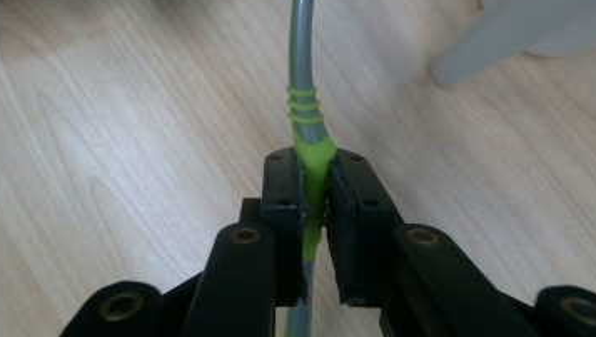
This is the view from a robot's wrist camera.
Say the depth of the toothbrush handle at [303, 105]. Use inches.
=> 3.7
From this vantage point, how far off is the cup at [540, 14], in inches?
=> 4.1
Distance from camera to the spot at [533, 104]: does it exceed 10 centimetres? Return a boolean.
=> True
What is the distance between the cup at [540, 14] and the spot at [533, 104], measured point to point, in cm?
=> 9.1
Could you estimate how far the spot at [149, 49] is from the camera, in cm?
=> 17.2
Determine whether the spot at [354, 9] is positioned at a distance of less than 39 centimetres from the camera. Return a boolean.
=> True
